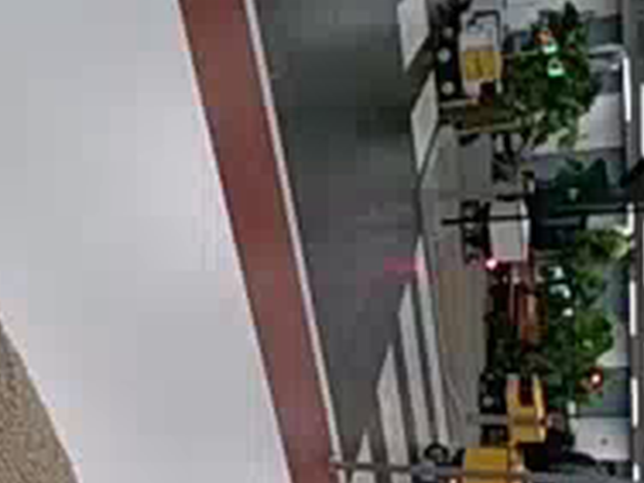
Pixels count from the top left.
- Can you tell how far the surface at <327, 399> is from the camera in meters? Reply in plain English.
- By my estimate, the surface at <327, 399> is 3.60m from the camera.
- Where along the depth axis is the surface at <375, 118>, counting from the camera in meters? Reply in plain English.
- The camera's distance to the surface at <375, 118> comes out to 5.04m.
- Checking: how far is the surface at <121, 56> from my camera right now in meters? Reply in plain English.
- The surface at <121, 56> lies at roughly 0.35m from the camera.
- Measure the straight-line distance from the surface at <203, 450> to the surface at <542, 443>. Use meters. Reply in plain English.
- The surface at <203, 450> and the surface at <542, 443> are 8.60m apart.
